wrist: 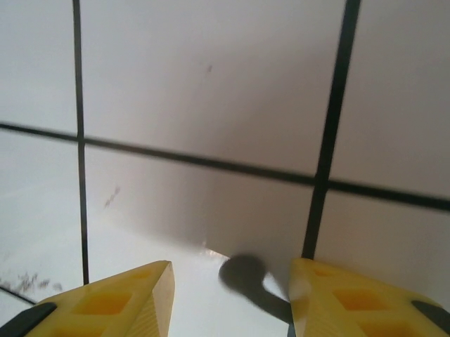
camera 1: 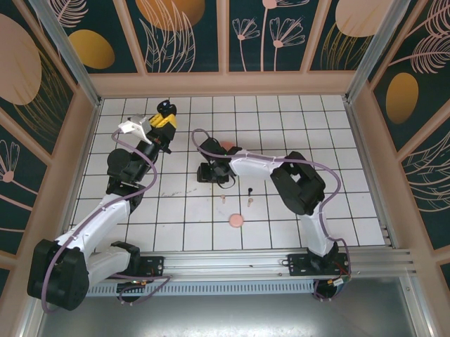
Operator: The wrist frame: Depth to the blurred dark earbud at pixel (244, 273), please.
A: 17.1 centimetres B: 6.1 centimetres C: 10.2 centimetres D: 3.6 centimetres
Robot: C
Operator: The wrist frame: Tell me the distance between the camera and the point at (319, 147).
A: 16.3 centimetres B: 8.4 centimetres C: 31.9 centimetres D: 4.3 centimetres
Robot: B
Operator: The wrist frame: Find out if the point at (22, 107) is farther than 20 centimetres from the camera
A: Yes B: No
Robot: B
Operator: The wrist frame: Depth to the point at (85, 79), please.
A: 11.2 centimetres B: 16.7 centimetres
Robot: A
